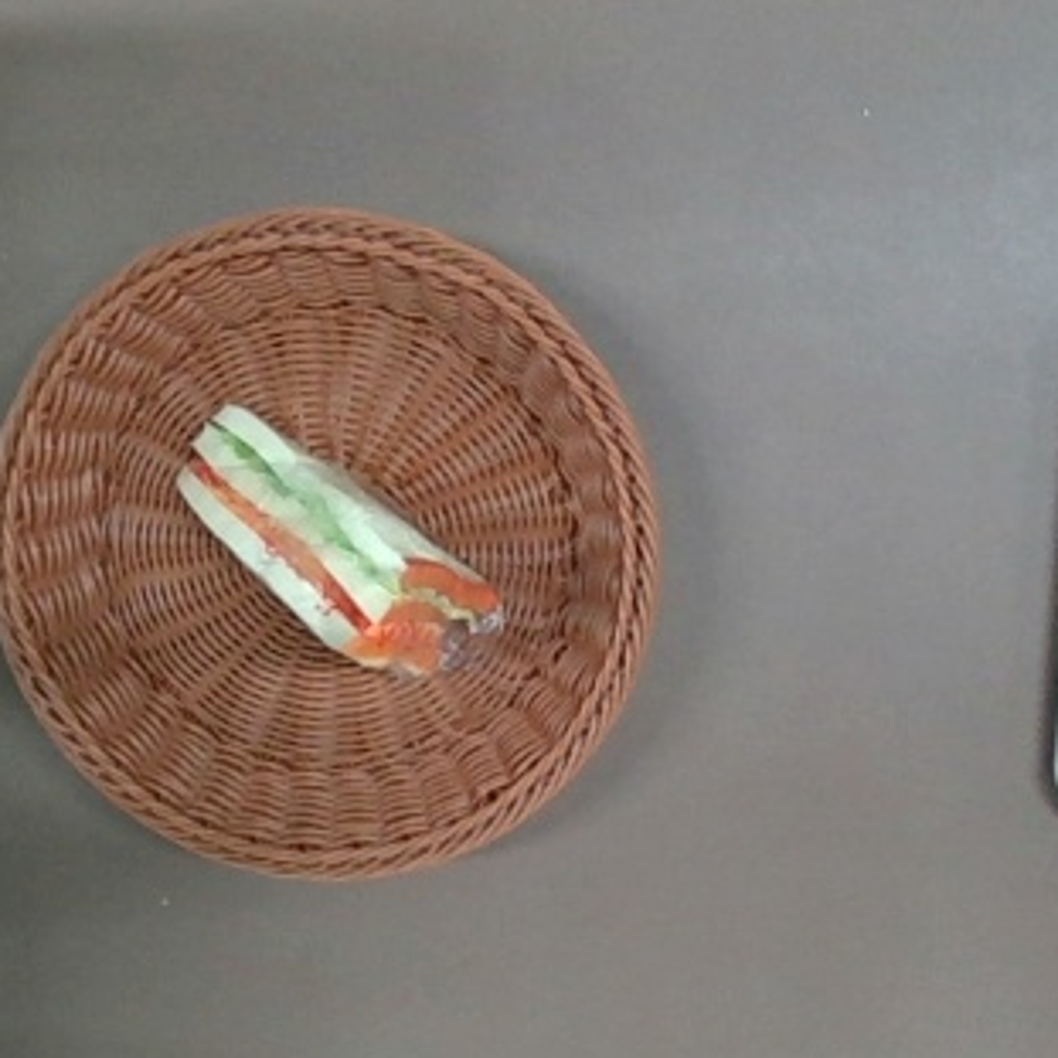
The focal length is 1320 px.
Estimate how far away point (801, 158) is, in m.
0.611
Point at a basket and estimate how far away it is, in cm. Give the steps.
Position in the image: (389, 345)
Opposite edges: (323, 212), (323, 875)
Span in pixels = 875 - 212 = 663 px
Physical span: about 29.1 cm
Depth = focal length * physical span / span in pixels = 1320 * 29.1 / 663 = 57.9 cm
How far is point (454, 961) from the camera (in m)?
0.651
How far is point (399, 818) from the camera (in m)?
0.601
